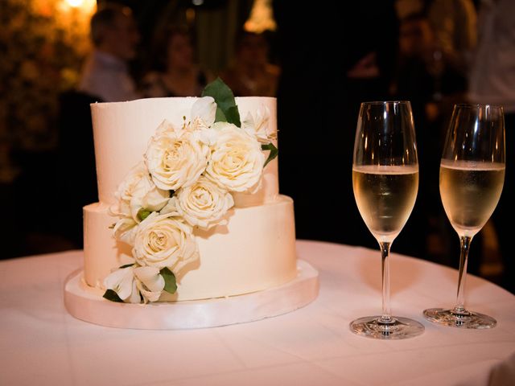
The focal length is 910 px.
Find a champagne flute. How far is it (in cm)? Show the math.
Pixel: (385, 196)
Edges: (385, 101), (385, 338)
Size in pixels = 338 - 101 = 237 px
True size ~ 22.8 cm
Depth = focal length * true size / size in pixels = 910 * 22.8 / 237 = 87.5 cm
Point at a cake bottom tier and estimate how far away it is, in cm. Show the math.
Pixel: (219, 252)
Edges: (85, 255), (294, 250)
Size in pixels = sqrt((294 - 85)**2 + (255 - 250)**2) = 209 px
True size ~ 21.9 cm
Depth = focal length * true size / size in pixels = 910 * 21.9 / 209 = 95.4 cm
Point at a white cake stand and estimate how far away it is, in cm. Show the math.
Pixel: (192, 308)
Edges: (69, 310), (315, 296)
Size in pixels = sqrt((315 - 69)**2 + (310 - 296)**2) = 246 px
True size ~ 24.9 cm
Depth = focal length * true size / size in pixels = 910 * 24.9 / 246 = 92.1 cm
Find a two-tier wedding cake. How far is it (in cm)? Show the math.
Pixel: (189, 203)
Edges: (184, 99), (191, 299)
Size in pixels = sqrt((191 - 184)**2 + (299 - 99)**2) = 200 px
True size ~ 20.4 cm
Depth = focal length * true size / size in pixels = 910 * 20.4 / 200 = 92.8 cm
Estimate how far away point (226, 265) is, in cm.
94.1
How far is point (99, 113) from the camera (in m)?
0.98
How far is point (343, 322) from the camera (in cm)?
91.6
